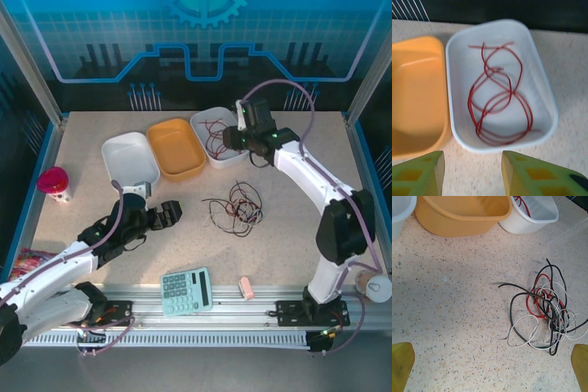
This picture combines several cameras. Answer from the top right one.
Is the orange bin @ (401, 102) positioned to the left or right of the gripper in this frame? left
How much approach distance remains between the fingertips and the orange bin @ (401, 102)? 252 mm
